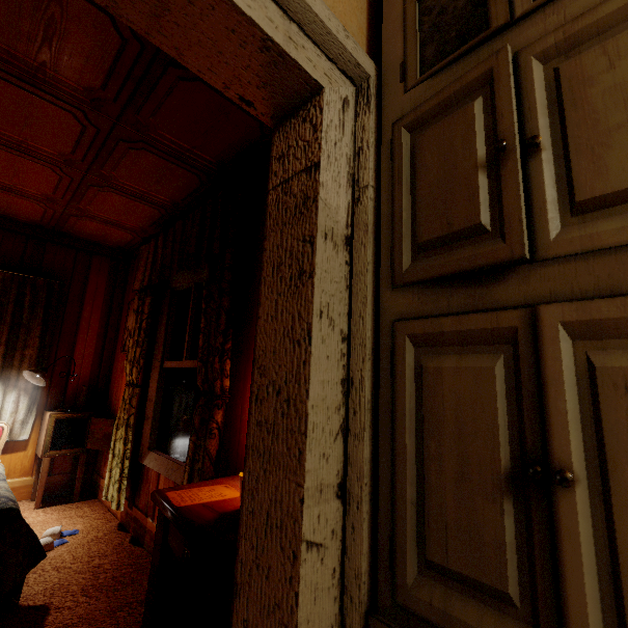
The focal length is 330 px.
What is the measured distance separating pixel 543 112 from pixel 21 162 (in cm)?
348

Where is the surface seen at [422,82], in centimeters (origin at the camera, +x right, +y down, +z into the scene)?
(29, -62, 88)

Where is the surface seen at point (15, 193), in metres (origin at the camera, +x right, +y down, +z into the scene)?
(-2.77, -1.12, 3.10)

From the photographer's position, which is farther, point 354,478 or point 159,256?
point 159,256

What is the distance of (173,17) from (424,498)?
1.17 meters

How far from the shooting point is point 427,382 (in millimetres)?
716

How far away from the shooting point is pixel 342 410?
80 centimetres

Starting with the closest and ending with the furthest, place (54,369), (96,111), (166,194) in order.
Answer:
(96,111) < (166,194) < (54,369)

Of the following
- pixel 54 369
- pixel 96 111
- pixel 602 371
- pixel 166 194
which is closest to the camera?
pixel 602 371

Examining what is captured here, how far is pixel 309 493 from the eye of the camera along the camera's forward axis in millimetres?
701

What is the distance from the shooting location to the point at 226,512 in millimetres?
1321

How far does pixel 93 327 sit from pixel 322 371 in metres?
4.30

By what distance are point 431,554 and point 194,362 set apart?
7.51 ft

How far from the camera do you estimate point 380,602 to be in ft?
2.35

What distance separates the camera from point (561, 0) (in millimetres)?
672

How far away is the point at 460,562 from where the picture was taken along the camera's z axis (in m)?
0.61

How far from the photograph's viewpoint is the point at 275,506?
74cm

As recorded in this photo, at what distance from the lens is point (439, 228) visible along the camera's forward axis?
29.4 inches

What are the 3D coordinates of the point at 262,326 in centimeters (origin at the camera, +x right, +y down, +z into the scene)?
(-14, 3, 90)

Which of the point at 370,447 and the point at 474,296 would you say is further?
the point at 370,447

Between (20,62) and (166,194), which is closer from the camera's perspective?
(20,62)

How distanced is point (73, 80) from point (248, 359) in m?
1.86

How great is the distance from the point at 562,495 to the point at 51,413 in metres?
4.29
